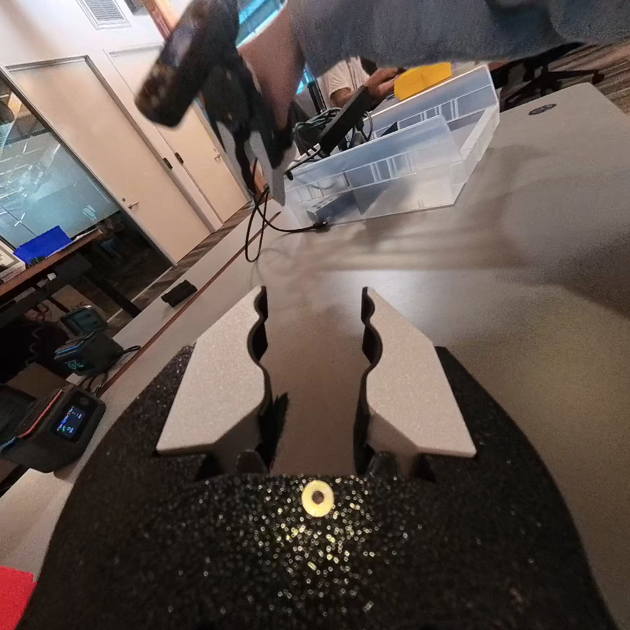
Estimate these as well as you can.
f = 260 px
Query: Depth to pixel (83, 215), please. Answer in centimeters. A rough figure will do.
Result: 313 cm
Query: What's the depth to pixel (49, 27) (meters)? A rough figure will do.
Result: 2.88 m
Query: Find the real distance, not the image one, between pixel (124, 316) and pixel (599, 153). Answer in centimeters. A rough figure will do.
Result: 388 cm
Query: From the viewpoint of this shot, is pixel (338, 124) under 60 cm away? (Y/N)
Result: Y
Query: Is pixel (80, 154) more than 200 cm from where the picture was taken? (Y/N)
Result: Y
